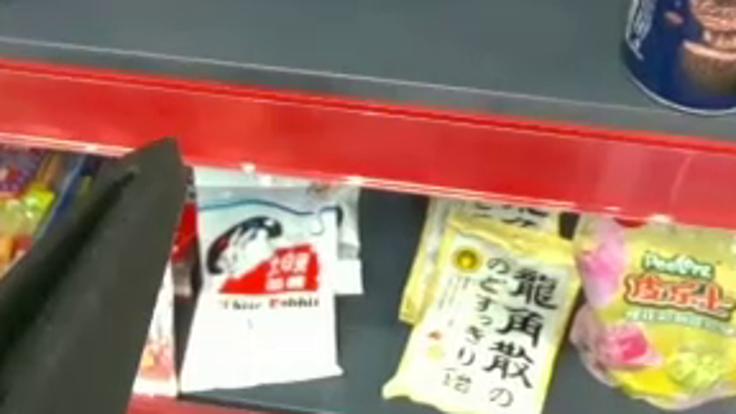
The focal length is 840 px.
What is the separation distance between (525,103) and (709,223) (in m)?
0.094

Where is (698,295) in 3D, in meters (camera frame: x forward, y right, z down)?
(0.593, 0.241, 0.065)

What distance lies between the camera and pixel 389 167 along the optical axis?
1.200 ft

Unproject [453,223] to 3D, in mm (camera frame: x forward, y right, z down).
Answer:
(768, 80, 16)

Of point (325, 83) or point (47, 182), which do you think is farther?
point (47, 182)

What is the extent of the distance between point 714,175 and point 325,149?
0.164 metres

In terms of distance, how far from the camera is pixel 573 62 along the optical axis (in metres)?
0.354

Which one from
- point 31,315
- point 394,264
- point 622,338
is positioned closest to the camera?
point 31,315

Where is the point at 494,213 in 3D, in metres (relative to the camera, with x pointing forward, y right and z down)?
(0.773, 0.118, 0.006)

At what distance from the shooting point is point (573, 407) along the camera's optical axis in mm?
690

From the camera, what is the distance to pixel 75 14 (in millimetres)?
394

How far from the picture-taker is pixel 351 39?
1.220ft

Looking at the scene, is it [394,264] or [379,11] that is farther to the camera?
[394,264]

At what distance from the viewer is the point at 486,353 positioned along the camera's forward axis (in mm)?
701

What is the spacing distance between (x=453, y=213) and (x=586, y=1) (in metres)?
0.408

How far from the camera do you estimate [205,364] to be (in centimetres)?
73.1

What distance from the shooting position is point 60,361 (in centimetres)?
8.8

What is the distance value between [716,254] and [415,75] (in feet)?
1.072

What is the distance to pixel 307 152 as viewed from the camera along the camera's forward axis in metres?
0.371

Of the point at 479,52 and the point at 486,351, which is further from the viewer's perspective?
the point at 486,351

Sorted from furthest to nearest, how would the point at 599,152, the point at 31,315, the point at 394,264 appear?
the point at 394,264 → the point at 599,152 → the point at 31,315

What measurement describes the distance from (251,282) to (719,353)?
15.39 inches

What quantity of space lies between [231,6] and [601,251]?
0.347 metres
